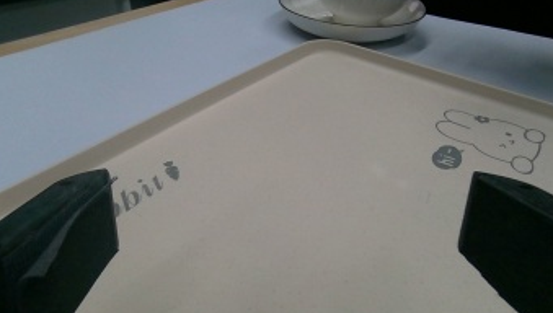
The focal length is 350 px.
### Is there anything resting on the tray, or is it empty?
It is empty

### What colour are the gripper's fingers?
Black or very dark

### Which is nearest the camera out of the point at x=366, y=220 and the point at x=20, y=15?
the point at x=366, y=220

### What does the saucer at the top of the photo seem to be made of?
It seems to be made of glazed ceramic.

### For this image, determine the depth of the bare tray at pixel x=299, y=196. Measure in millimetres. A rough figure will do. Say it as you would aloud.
two hundred twenty-seven millimetres

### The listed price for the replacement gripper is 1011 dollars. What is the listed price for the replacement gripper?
The replacement gripper is listed at 1011 dollars.

